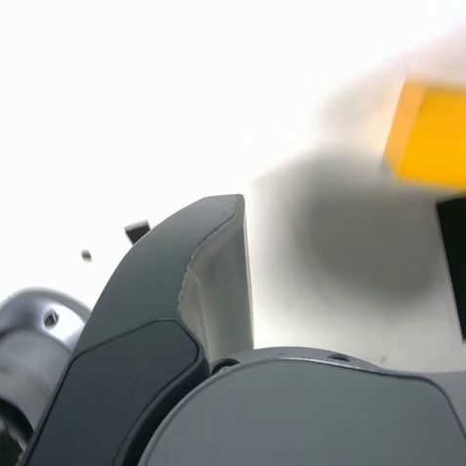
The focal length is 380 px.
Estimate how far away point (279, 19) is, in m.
0.185
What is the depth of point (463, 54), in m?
0.178
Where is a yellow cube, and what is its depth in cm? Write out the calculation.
Pixel: (452, 133)
Edges: (442, 186), (464, 87)
Span in the image = √((464 - 442)² + (186 - 87)²) = 101 px
True span ≈ 4.1 cm
Distance = focal length · true span / span in the image = 380 · 4.1 / 101 = 15.4 cm
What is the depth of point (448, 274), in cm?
23.1
